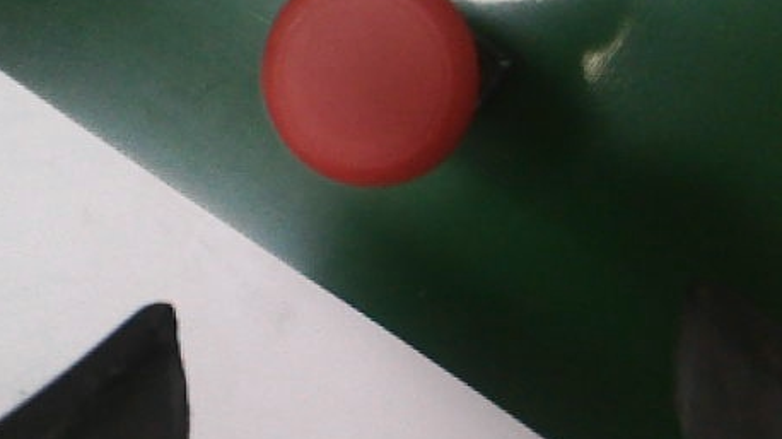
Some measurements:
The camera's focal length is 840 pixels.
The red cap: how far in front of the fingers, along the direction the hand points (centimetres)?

1.6 cm

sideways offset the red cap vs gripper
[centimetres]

1.0 cm to the left

